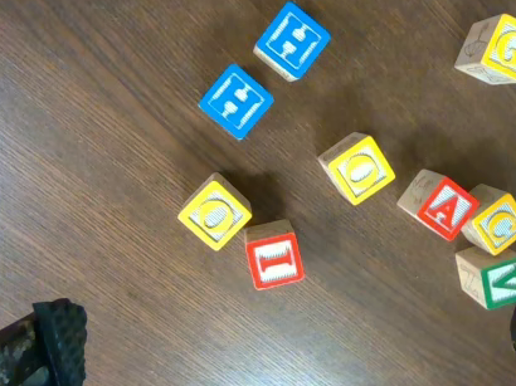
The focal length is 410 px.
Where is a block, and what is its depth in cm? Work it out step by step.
Location: (217, 213)
Edge pixels: (195, 192), (236, 232)
Size in the image = √((236 − 195)² + (232 − 192)²) = 57 px
True size ≈ 3.3 cm
Depth = focal length × true size / size in the image = 410 × 3.3 / 57 = 23.7 cm
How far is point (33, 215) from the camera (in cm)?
24.7
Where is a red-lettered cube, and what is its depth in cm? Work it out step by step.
Location: (434, 200)
Edge pixels: (411, 183), (465, 222)
Size in the image = √((465 − 411)² + (222 − 183)²) = 67 px
True size ≈ 4.0 cm
Depth = focal length × true size / size in the image = 410 × 4.0 / 67 = 24.5 cm
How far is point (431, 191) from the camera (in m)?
0.245
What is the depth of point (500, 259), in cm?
25.8
